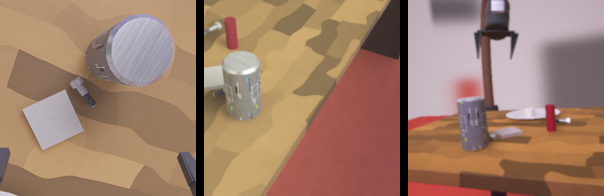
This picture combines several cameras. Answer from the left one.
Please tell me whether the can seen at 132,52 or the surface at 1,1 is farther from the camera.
The surface at 1,1 is deeper.
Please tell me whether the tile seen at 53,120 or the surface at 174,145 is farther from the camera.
The surface at 174,145 is deeper.
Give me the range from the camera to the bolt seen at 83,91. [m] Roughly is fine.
About 0.30 m.
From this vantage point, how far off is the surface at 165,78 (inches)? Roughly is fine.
The camera is 14 in from the surface at 165,78.
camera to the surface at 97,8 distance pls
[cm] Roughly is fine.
Maybe 31 cm.
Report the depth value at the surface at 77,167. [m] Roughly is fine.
It's roughly 0.33 m from the lens.
